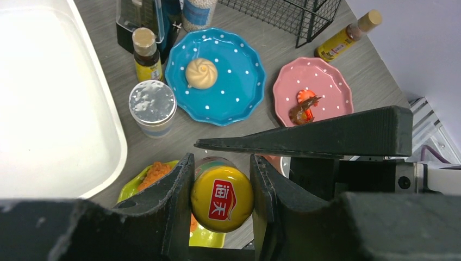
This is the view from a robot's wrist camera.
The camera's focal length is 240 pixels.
Which would a vertical shutter slit moving right-to-left across the frame expose last, the small bottle at (336,44) or the yellow-capped jar at (221,194)? -> the yellow-capped jar
In the horizontal range covered by the yellow-capped jar at (221,194) and the small bottle at (336,44), is the yellow-capped jar at (221,194) at the left or right end? -> left
Using top-left origin pixel coordinates, which of the yellow-capped jar at (221,194) or the small bottle at (336,44) has the minimum vertical coordinate? -> the small bottle
